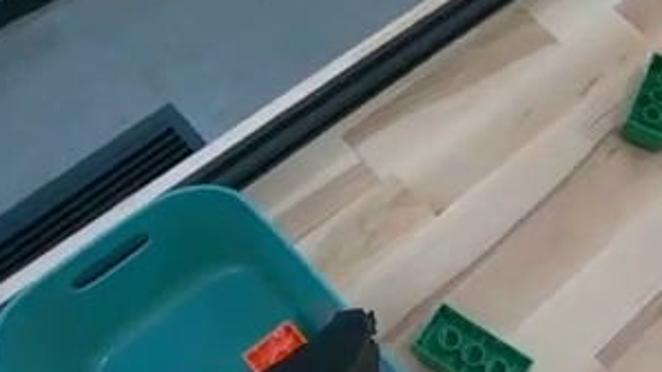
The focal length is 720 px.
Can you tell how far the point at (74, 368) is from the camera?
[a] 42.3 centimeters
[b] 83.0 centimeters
a
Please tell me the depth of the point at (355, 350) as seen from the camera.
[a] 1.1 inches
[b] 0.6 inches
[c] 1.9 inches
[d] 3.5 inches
d
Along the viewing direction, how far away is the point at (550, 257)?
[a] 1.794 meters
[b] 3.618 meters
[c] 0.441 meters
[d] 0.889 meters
c
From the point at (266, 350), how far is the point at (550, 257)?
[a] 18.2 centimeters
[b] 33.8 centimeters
a
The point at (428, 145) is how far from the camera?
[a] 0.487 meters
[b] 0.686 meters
a
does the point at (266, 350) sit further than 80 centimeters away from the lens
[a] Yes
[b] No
b
